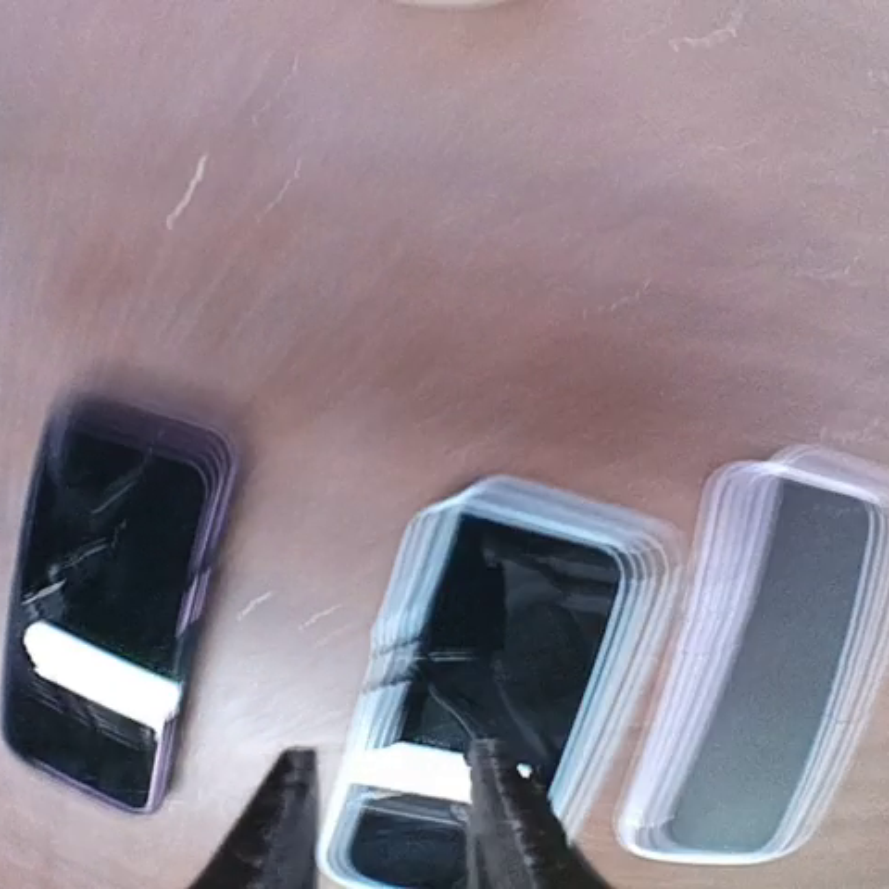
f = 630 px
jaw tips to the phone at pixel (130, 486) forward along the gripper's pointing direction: 5.1in.
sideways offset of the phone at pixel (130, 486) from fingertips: Left by 3.8in.
